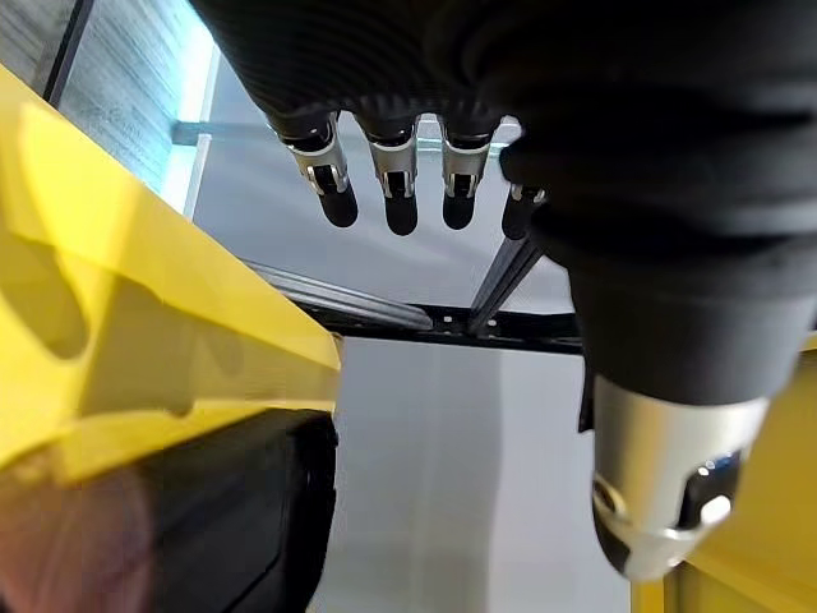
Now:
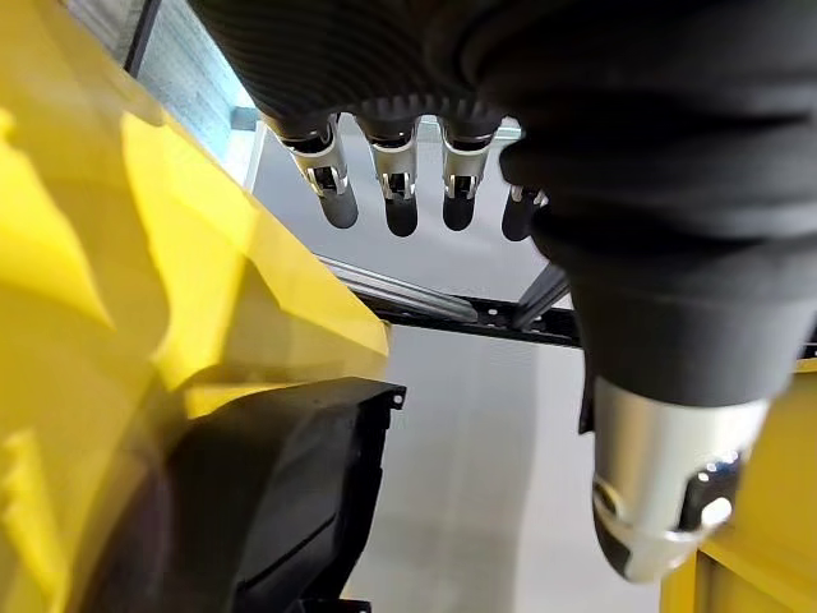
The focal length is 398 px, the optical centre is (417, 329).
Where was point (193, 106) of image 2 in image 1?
[128, 120]
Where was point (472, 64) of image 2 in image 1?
on the gripper
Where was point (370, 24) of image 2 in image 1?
on the gripper
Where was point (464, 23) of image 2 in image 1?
on the gripper
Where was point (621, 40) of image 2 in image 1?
on the gripper
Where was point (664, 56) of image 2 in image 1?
on the gripper
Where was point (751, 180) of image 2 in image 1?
on the gripper
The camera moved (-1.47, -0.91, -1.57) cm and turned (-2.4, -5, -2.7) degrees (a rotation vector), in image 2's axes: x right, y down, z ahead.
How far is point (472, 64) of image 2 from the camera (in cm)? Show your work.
In image 1: it moves with the camera, so can't triangulate
Estimated depth ≈ 5.8 cm
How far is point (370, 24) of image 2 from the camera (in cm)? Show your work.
In image 1: it moves with the camera, so can't triangulate
Estimated depth ≈ 6.4 cm
